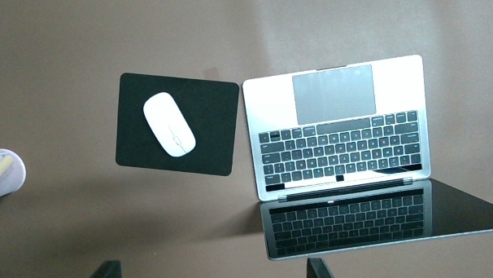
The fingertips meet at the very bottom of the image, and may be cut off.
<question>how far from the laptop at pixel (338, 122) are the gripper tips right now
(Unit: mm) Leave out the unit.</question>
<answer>430</answer>
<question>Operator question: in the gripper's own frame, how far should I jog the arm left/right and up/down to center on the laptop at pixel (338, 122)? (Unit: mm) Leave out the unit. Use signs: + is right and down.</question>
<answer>(186, -71)</answer>
